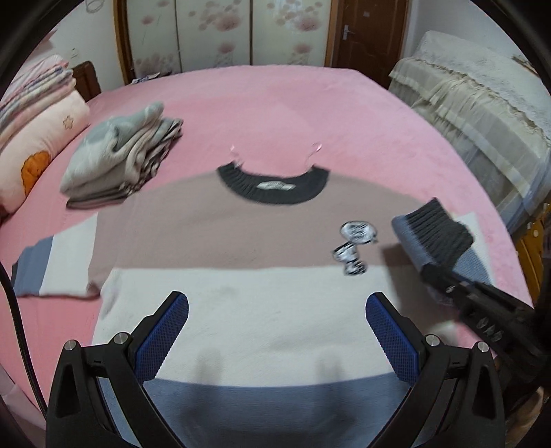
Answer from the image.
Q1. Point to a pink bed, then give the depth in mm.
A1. (310, 103), 561 mm

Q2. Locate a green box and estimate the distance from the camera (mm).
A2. Can't see any green box.

